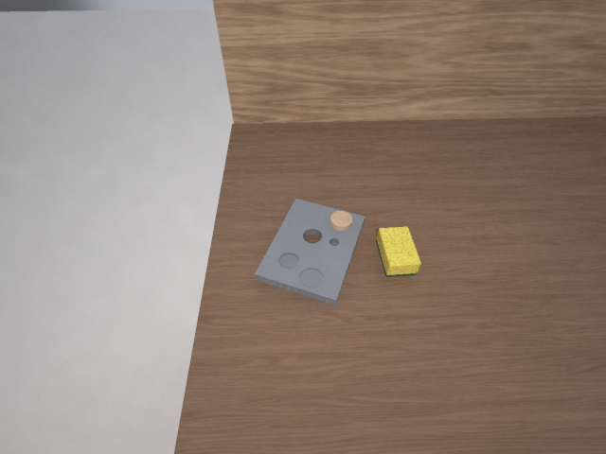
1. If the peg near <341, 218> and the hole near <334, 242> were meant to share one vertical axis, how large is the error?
2 inches
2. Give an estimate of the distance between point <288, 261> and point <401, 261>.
8 inches
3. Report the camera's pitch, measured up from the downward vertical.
41°
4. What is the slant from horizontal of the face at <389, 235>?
0°
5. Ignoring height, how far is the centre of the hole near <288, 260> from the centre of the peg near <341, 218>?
5 inches
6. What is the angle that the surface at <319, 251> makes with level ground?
0°
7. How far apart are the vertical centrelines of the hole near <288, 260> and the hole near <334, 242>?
4 inches
